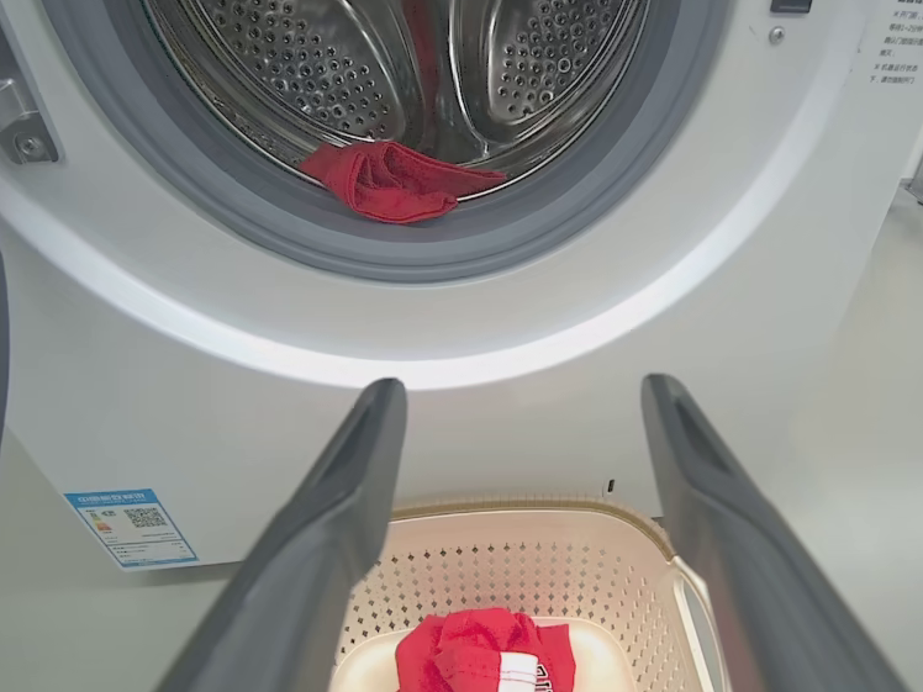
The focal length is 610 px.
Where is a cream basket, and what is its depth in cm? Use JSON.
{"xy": [564, 560], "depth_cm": 46.5}
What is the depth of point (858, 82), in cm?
31.3
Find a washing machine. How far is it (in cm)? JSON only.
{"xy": [59, 45], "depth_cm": 27.6}
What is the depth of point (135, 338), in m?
0.360
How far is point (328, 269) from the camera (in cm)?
36.6
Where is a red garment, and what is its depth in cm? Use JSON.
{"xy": [465, 671], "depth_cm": 39.5}
